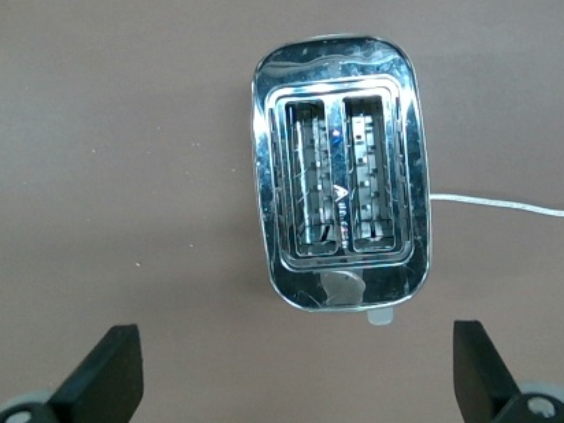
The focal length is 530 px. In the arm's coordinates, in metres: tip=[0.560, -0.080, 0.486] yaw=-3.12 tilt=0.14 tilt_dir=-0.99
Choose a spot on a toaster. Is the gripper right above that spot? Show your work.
Toaster: pixel (341, 178)
Spot straight below the gripper: (345, 206)
Gap right in the image ≈ -0.002 m
Gap up in the image ≈ 0.026 m
Image right, in the arm's axes = (cos(yaw), sin(yaw)) = (cos(-3.12), sin(-3.12)) = (-1.000, -0.022)
Image up, in the arm's axes = (-sin(yaw), cos(yaw)) = (0.022, -1.000)
Move = gap right * image right + gap up * image up = -0.002 * (-1.000, -0.022) + 0.026 * (0.022, -1.000) = (0.003, -0.026) m
Target = tip + move = (0.560, -0.080) + (0.003, -0.026) = (0.563, -0.106) m
Length of the move = sqrt(0.003^2 + (-0.026)^2) = 0.026 m
Lined up (within 0.02 m)? 0.026 >= 0.02, so no
